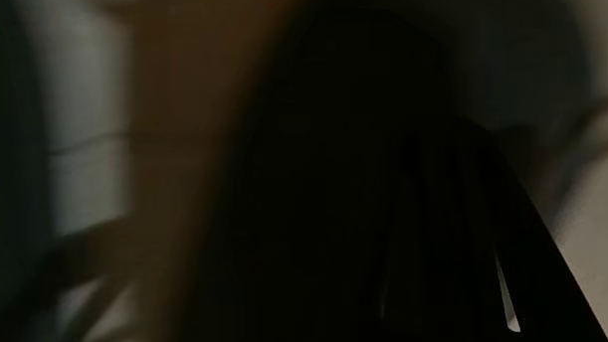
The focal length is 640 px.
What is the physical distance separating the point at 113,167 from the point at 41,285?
3.7 cm

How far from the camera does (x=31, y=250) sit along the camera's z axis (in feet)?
0.61

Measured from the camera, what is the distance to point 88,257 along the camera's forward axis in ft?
0.61

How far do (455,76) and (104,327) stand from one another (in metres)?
0.12

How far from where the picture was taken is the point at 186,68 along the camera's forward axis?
0.18 m

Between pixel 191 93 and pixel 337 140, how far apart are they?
44mm

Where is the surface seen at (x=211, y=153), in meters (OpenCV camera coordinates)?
(-0.026, -0.005, 0.189)

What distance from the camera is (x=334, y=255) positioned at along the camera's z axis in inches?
7.63

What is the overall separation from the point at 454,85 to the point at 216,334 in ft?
0.34

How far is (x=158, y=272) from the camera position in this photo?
0.620 ft

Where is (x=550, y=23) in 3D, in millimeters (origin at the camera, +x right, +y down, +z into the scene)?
(77, -47, 192)

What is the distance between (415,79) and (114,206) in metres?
0.09

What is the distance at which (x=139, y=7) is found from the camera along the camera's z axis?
0.585 feet

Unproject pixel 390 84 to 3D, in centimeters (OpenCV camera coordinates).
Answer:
(2.6, -2.6, 19.1)

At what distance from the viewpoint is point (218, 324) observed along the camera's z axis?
0.627 ft

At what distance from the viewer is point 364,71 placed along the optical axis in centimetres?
18.9

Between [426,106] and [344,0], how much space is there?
40 mm

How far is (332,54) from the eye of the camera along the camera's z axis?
0.19 meters
